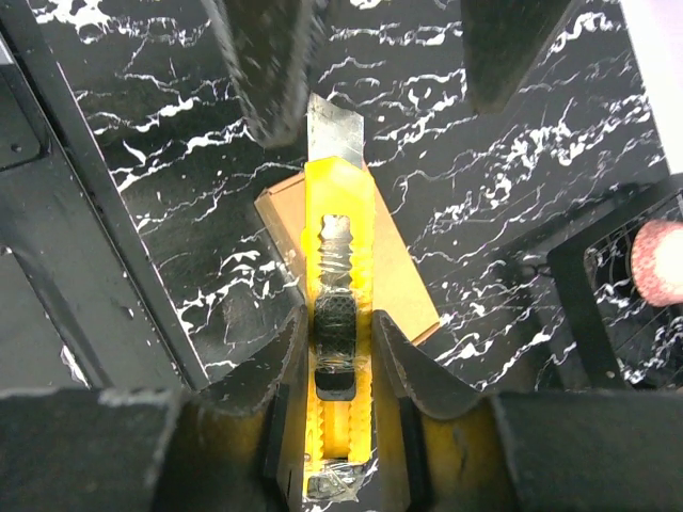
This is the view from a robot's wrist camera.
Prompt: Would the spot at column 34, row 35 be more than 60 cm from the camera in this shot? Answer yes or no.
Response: no

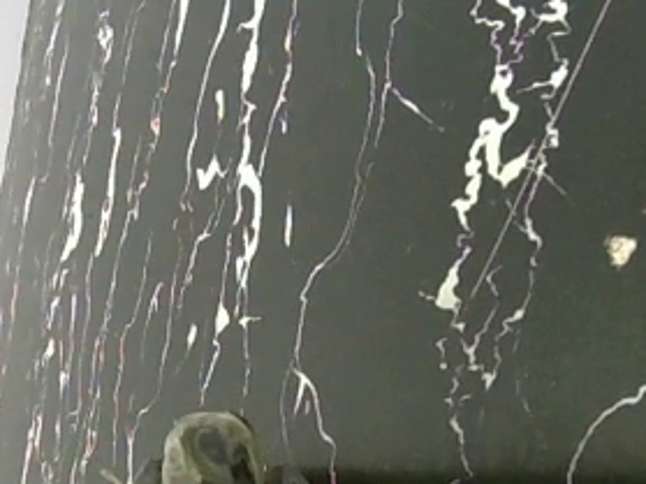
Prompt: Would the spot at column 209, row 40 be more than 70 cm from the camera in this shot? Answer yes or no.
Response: no

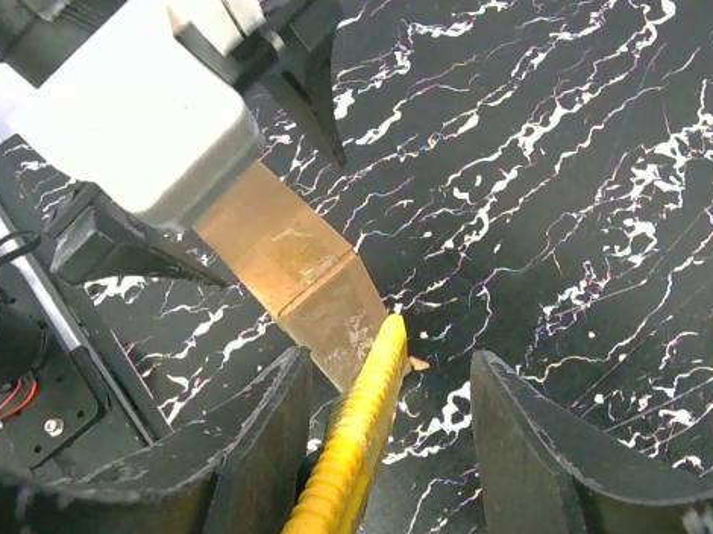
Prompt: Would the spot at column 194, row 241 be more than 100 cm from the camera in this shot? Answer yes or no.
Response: no

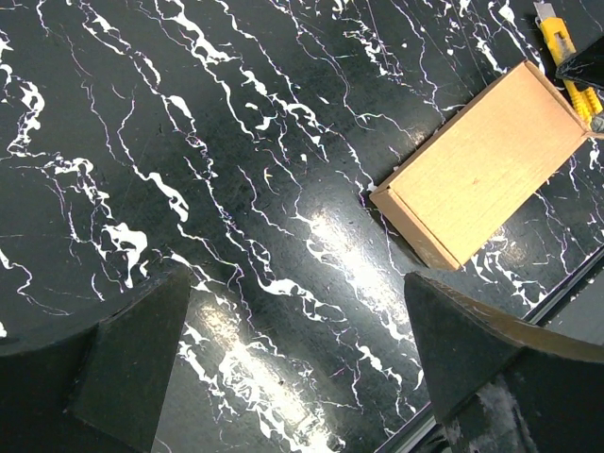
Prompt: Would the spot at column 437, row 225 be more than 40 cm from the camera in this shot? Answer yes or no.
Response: no

